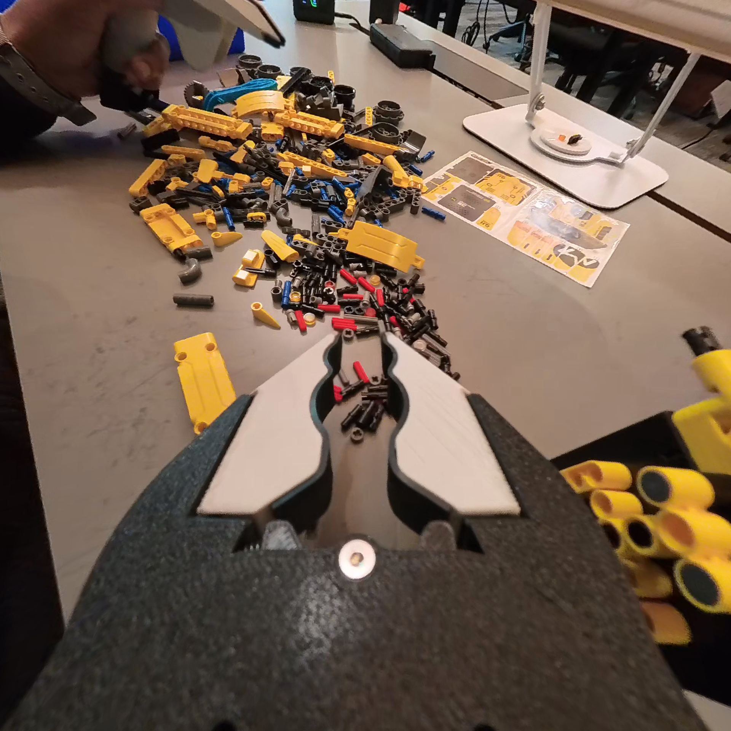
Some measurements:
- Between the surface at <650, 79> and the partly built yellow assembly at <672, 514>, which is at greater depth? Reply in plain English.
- Of the two, the surface at <650, 79> and the partly built yellow assembly at <672, 514>, the farther is the surface at <650, 79>.
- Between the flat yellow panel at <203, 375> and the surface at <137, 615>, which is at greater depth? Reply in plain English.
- Of the two, the flat yellow panel at <203, 375> and the surface at <137, 615>, the farther is the flat yellow panel at <203, 375>.
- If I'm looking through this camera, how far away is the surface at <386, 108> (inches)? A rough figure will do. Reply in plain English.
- The distance between the lens and the surface at <386, 108> is 15 inches.
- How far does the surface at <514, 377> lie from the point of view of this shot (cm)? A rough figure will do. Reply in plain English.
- The camera sees the surface at <514, 377> at a depth of 20 centimeters.
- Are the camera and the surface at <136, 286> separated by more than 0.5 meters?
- no
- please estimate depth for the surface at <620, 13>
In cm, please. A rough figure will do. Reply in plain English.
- In camera coordinates, the surface at <620, 13> has a depth of 24 centimeters.
